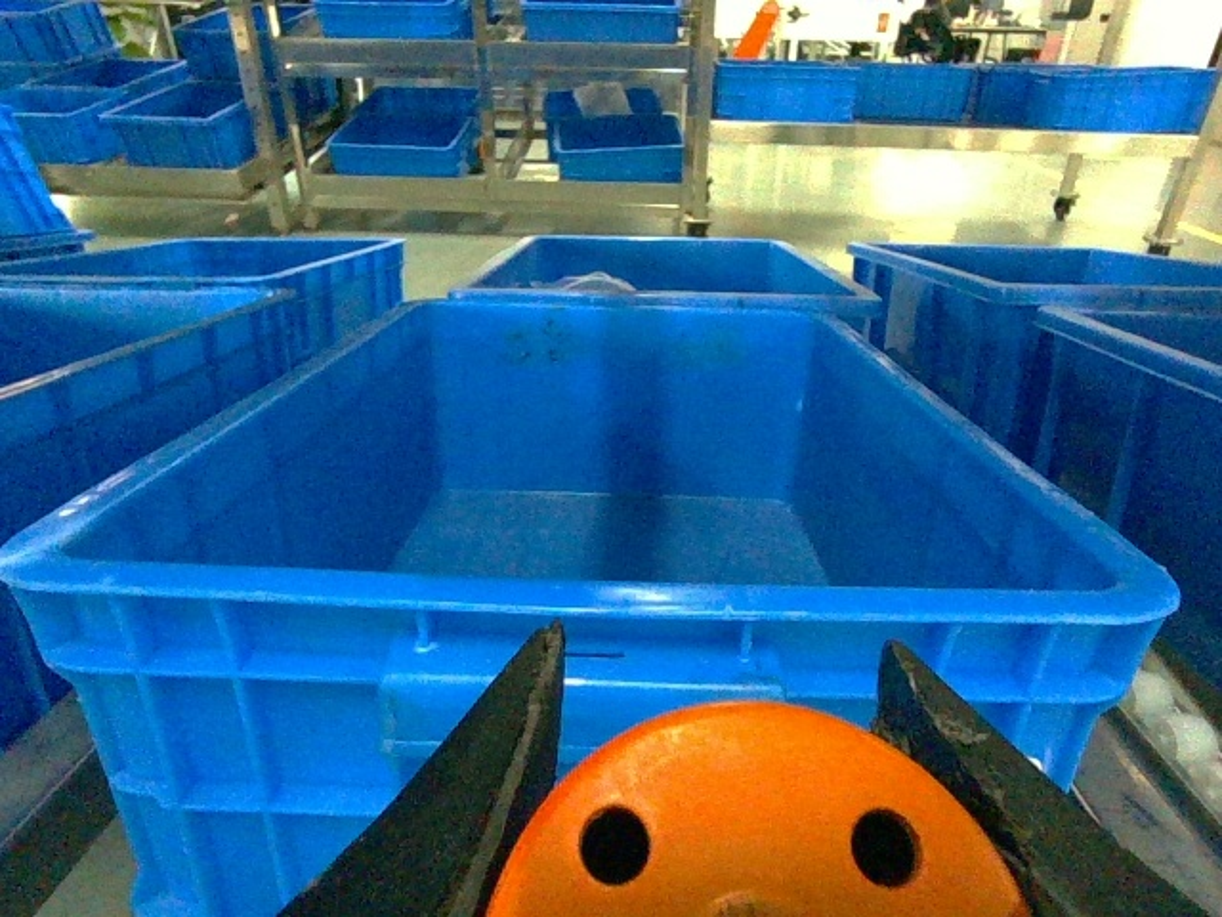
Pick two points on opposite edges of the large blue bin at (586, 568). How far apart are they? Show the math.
True size ~ 31.8 cm
Edge pixels: (43, 656), (1061, 492)
Size in pixels = sqrt((1061 - 43)**2 + (656 - 492)**2) = 1031 px
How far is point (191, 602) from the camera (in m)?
0.196
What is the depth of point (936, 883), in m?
0.064
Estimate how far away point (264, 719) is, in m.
0.213
